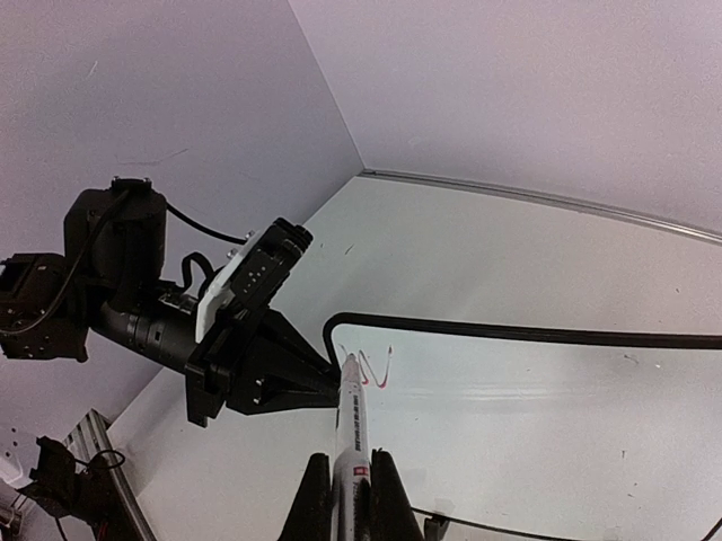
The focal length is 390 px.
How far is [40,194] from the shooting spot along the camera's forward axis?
43.5 cm

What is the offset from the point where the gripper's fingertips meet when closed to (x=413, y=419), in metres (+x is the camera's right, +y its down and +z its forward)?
(0.038, 0.048, 0.151)

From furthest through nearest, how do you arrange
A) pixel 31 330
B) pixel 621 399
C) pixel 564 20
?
pixel 564 20 > pixel 31 330 > pixel 621 399

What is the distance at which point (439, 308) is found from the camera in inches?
19.01

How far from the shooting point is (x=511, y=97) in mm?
495

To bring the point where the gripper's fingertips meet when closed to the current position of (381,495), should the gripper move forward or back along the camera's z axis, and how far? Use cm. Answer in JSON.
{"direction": "back", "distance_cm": 2.2}

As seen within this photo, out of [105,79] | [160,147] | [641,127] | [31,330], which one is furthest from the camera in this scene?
[160,147]

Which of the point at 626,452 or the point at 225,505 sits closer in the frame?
the point at 626,452

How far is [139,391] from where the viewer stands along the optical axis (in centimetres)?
61.9

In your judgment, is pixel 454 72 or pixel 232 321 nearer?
pixel 232 321

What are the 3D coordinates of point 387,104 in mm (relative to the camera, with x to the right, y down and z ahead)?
(63, -310, 673)

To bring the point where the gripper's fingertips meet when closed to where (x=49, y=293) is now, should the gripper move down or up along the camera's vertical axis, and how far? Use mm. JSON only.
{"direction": "up", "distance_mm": 35}

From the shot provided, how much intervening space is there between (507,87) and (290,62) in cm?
41.7

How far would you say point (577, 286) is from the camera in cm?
41.7

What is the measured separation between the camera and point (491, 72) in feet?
1.60

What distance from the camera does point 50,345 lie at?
219 millimetres

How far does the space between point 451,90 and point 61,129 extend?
0.60 meters

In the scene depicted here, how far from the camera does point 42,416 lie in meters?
0.49

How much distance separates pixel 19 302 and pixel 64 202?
0.36 m

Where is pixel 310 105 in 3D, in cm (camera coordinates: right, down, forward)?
(-8.7, -33.8, 73.8)

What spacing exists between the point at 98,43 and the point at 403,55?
1.597 feet

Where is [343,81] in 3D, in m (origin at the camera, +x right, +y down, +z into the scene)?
(-0.019, -0.373, 0.702)

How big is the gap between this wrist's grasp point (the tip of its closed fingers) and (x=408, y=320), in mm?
126

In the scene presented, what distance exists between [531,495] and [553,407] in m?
0.09

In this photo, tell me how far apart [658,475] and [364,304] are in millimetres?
418

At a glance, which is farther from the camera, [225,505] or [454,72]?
[454,72]

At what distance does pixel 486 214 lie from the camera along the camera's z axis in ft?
1.88
